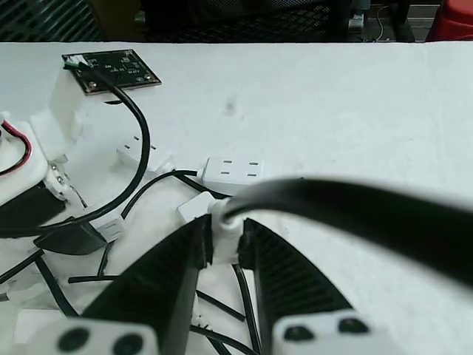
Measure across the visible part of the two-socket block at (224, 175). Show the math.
True size ≈ 5.0 cm
Endpoints: (201, 175), (261, 177)
Apparent size = √((261 − 201)² + (177 − 175)²) = 60 px
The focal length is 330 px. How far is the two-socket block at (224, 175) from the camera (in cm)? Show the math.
Depth = focal length × true size / apparent size = 330 × 5.0 / 60 = 27.5 cm
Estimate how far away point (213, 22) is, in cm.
74.7
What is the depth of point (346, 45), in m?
0.403
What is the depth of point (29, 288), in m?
0.250
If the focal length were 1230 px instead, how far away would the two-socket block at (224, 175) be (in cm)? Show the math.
Depth = focal length × true size / apparent size = 1230 × 5.0 / 60 = 102.5 cm
